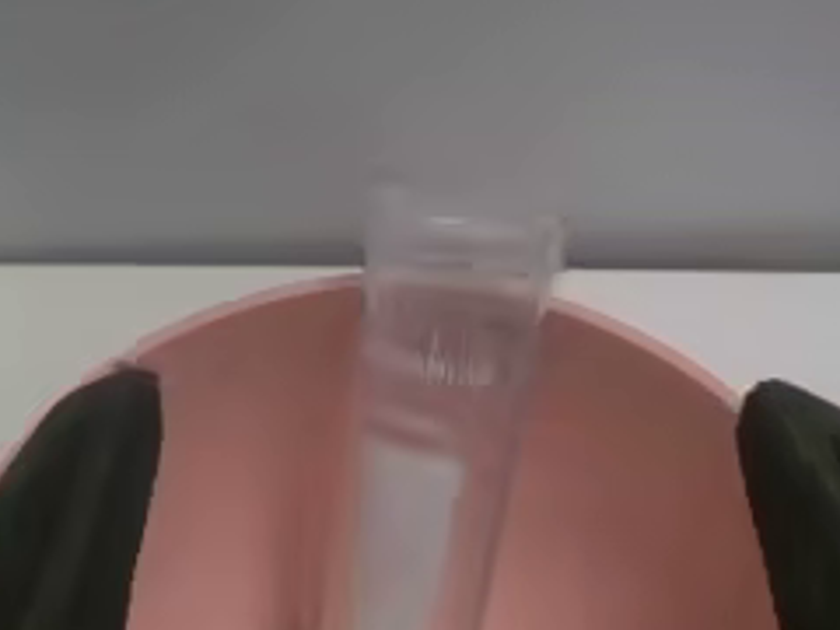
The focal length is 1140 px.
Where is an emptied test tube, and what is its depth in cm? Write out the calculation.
Pixel: (449, 474)
Opposite edges: (344, 479), (502, 511)
Size in the image = √((502 − 344)² + (511 − 479)²) = 161 px
Physical size ≈ 3.1 cm
Depth = focal length × physical size ÷ size in the image = 1140 × 3.1 ÷ 161 = 22.0 cm
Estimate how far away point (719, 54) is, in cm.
24.0
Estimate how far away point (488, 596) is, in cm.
23.0
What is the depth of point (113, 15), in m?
0.227
